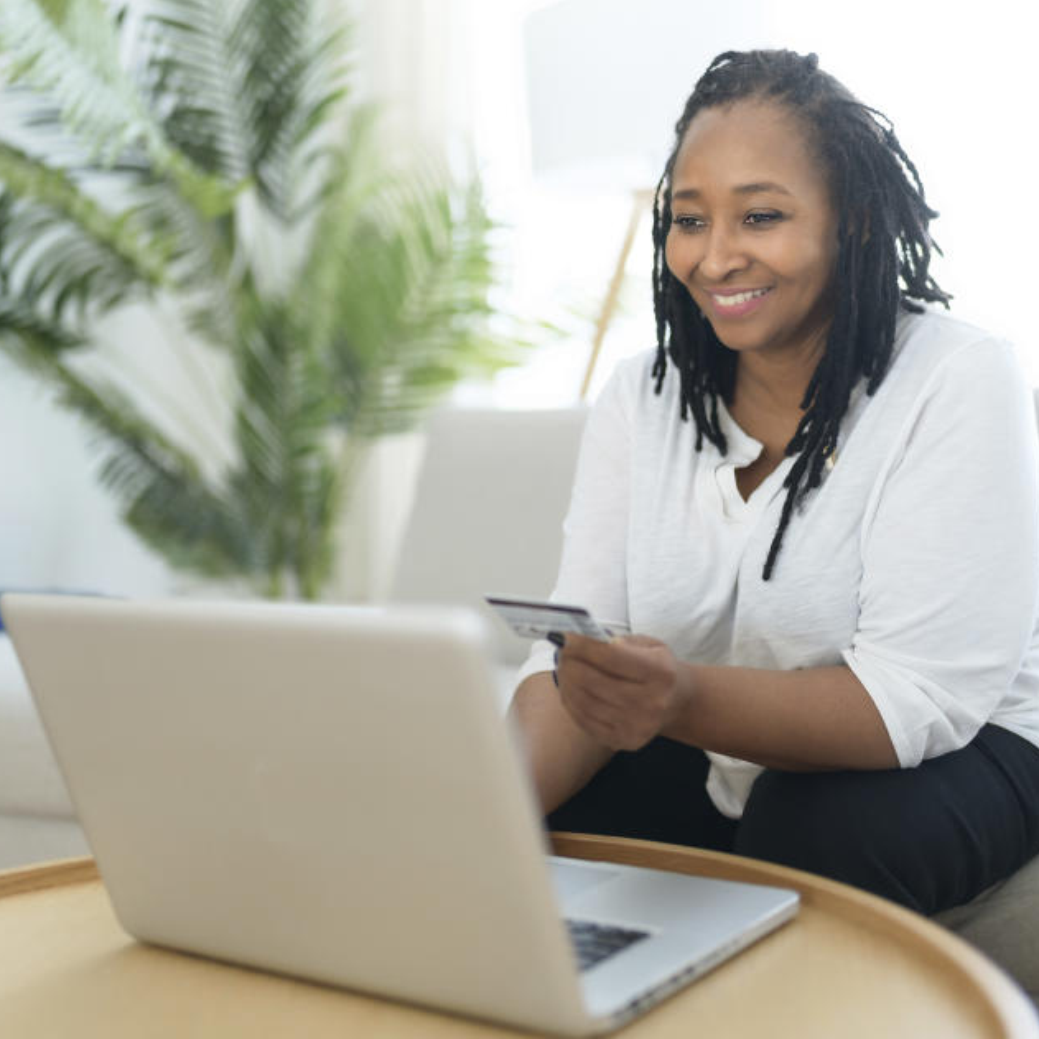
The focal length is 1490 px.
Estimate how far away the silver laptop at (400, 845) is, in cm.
72.5
